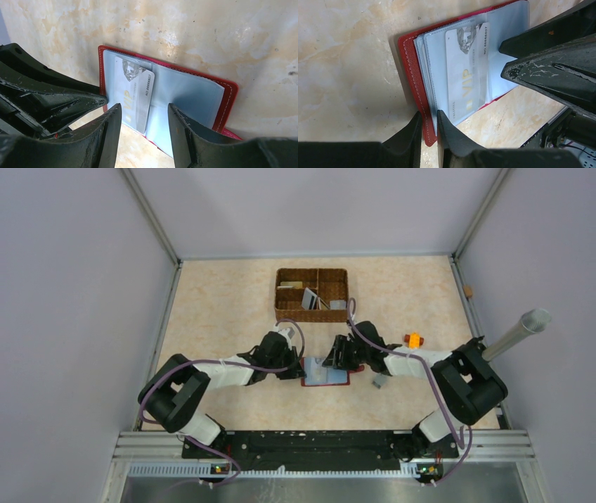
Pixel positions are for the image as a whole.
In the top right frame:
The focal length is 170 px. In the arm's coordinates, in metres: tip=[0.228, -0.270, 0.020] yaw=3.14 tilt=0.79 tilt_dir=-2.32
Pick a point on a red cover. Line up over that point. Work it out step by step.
Red cover: pixel (412, 72)
Spot straight below the gripper: (429, 113)
Gap right in the image ≈ -0.016 m
Gap up in the image ≈ 0.038 m
Image right, in the arm's axes = (cos(yaw), sin(yaw)) = (cos(3.14), sin(3.14)) = (-1.000, 0.002)
Image up, in the arm's axes = (-sin(yaw), cos(yaw)) = (-0.002, -1.000)
Move = gap right × image right + gap up × image up = -0.016 × (-1.000, 0.002) + 0.038 × (-0.002, -1.000) = (0.016, -0.038) m
Target = tip + move = (0.228, -0.270) + (0.016, -0.038) = (0.244, -0.308) m
Distance to move = √(0.016² + (-0.038)²) = 0.041 m
Lined up before moving (within 0.02 m)? 0.041 ≥ 0.02, so no
